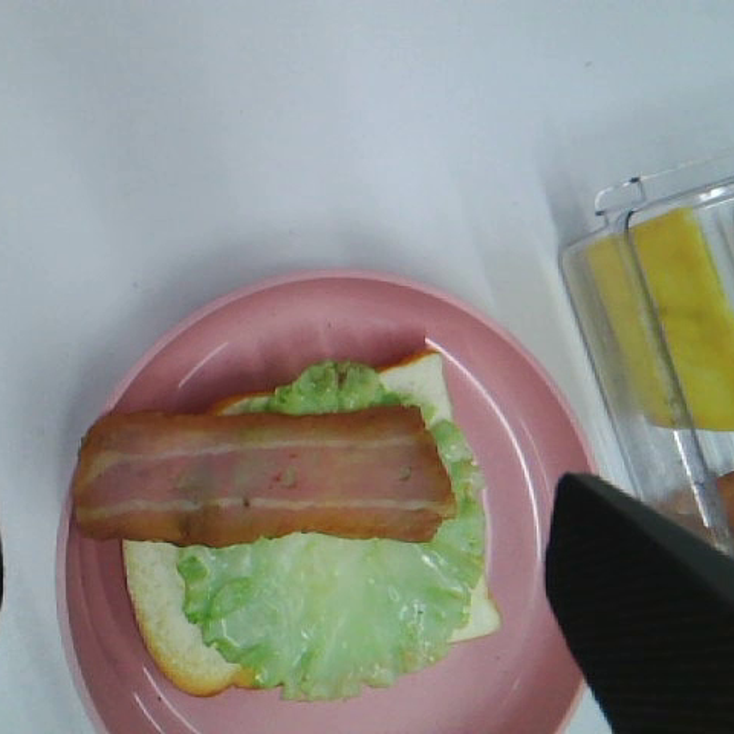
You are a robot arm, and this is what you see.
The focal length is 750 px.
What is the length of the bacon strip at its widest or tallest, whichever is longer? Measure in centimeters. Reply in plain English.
13.3 cm.
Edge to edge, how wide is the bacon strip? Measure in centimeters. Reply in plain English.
4.3 cm wide.
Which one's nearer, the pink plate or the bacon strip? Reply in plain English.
It's the bacon strip.
